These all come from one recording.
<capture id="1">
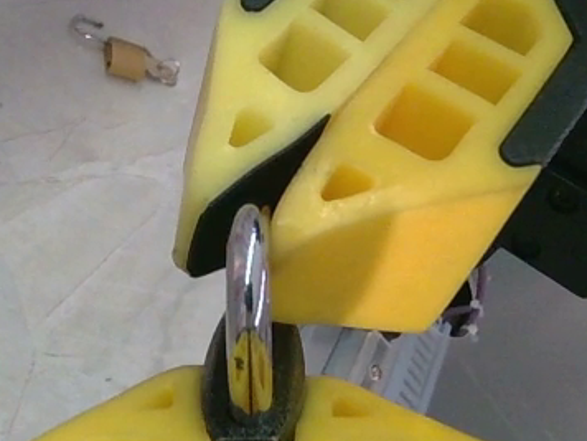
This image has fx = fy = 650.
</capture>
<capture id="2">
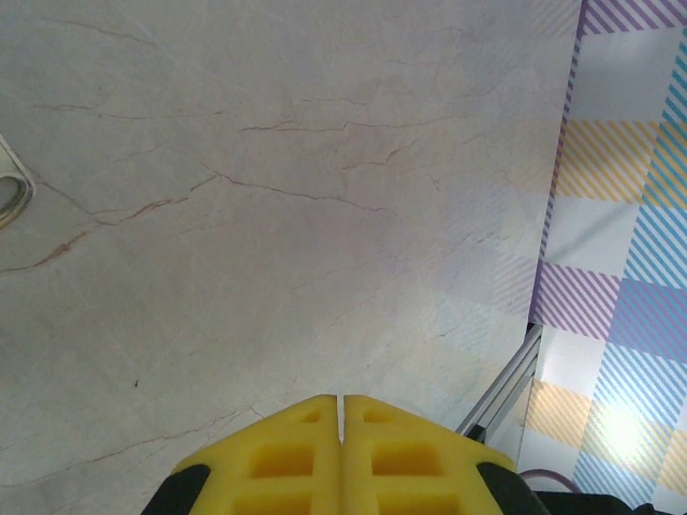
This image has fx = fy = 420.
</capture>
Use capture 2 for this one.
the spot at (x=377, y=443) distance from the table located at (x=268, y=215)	4 inches
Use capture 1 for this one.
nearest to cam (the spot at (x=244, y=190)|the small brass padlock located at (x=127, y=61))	the spot at (x=244, y=190)
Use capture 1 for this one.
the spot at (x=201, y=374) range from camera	3 inches
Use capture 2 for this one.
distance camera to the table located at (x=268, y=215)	6 inches
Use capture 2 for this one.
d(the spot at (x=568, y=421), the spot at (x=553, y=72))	18 inches
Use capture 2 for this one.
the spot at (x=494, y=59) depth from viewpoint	10 inches
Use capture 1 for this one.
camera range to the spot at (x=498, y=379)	22 inches
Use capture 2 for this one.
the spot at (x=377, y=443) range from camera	3 inches
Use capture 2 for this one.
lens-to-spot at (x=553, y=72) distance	14 inches
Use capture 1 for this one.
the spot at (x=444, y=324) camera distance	21 inches
